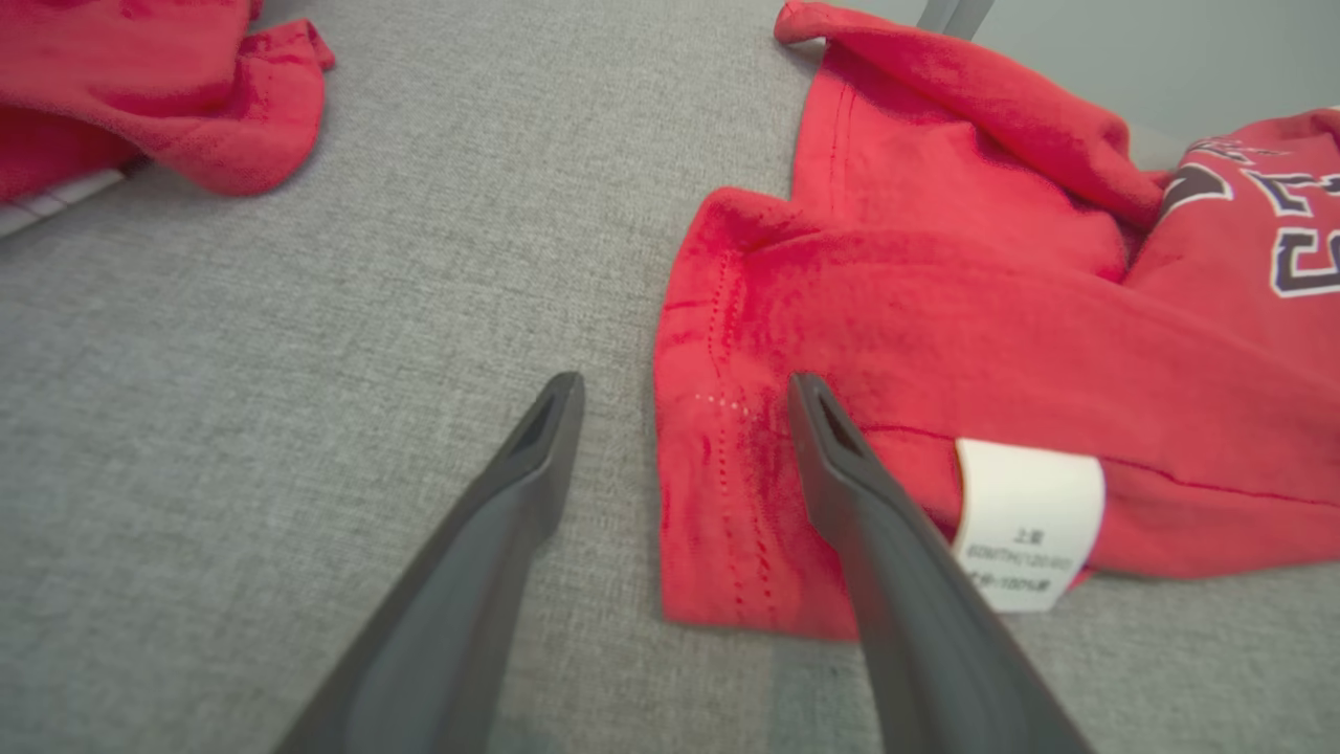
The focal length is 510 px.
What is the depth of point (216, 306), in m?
0.100
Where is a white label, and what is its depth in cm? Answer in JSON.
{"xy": [1030, 522], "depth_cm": 8.5}
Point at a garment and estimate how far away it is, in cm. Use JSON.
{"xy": [1030, 302], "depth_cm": 10.0}
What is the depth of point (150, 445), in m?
0.084
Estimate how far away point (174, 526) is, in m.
0.079
